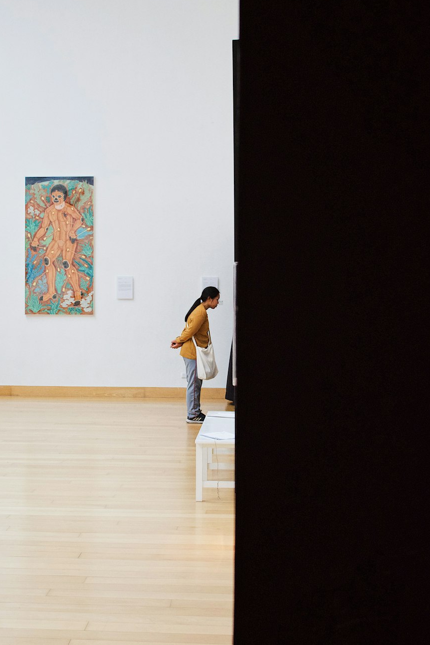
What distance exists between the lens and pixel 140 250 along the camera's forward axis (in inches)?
344

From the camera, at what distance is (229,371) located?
8070 millimetres

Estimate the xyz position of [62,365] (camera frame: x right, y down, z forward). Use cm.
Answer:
(-214, 61, 885)

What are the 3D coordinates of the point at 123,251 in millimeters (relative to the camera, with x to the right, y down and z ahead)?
(-1253, -974, 8749)

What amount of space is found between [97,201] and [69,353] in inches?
84.3

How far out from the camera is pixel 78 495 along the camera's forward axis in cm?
434

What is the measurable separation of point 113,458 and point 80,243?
13.7 feet

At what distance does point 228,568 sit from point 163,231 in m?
6.17

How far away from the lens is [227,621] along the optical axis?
8.27 ft

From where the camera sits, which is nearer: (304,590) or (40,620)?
(304,590)

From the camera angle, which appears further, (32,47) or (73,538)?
(32,47)

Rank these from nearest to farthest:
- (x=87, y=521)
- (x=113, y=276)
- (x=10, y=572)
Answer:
(x=10, y=572)
(x=87, y=521)
(x=113, y=276)

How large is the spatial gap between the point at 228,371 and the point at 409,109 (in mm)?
7544

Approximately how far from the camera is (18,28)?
29.0 feet

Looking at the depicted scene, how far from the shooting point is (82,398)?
8.74m

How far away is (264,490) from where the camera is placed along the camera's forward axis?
29.2 inches

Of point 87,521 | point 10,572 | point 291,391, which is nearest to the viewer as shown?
point 291,391

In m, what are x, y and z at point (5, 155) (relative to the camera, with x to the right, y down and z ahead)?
(-2.91, -2.33, 8.86)

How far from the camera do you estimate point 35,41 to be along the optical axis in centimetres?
881

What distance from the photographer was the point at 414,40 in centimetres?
71

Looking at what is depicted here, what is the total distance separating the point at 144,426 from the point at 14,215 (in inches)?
154

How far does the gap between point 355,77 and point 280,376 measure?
0.35 meters

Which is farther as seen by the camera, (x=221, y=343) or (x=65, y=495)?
(x=221, y=343)
